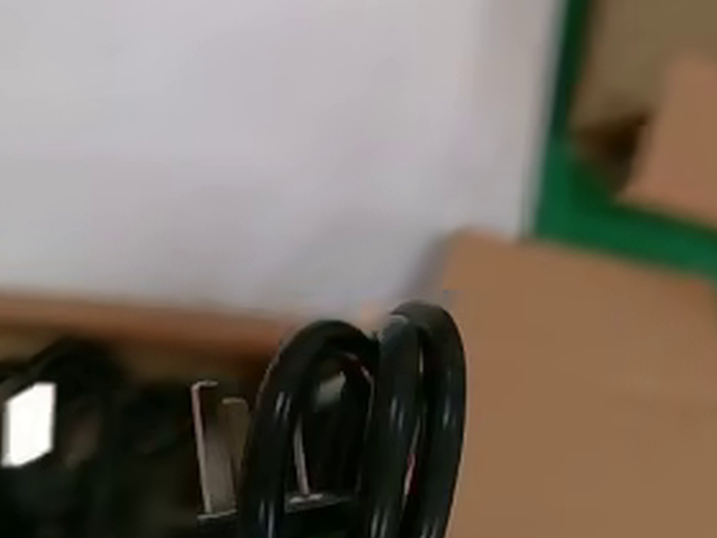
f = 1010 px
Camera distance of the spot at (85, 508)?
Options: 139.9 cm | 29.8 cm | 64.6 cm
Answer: 29.8 cm
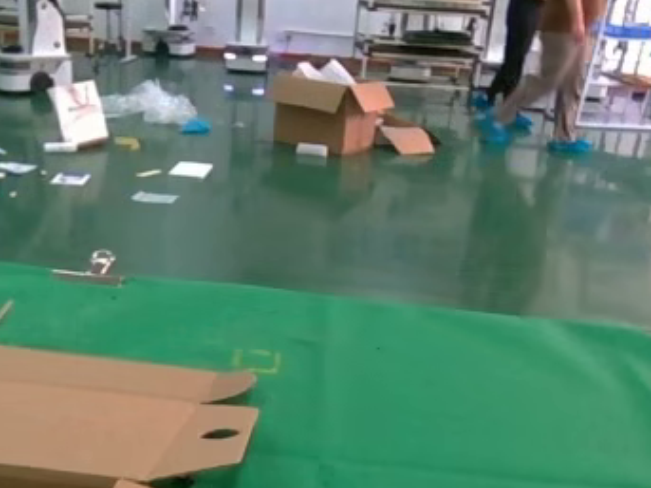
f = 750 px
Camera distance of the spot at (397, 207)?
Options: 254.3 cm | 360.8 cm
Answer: 360.8 cm
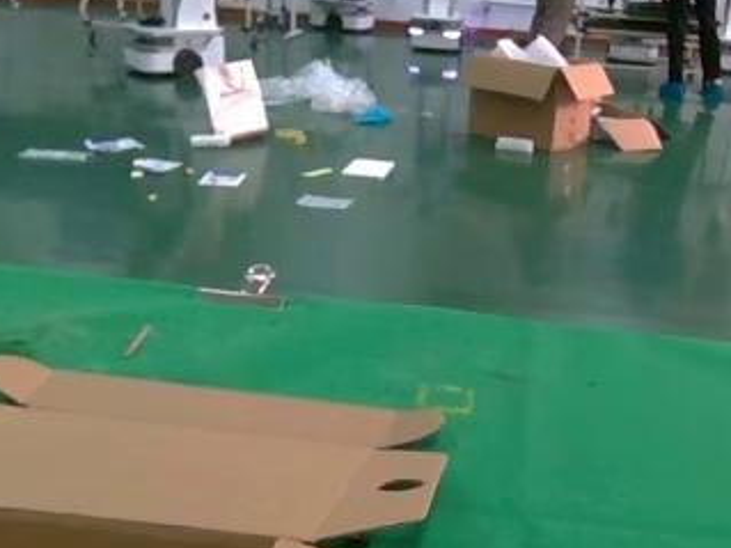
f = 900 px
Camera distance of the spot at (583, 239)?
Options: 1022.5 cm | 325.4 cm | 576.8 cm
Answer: 325.4 cm
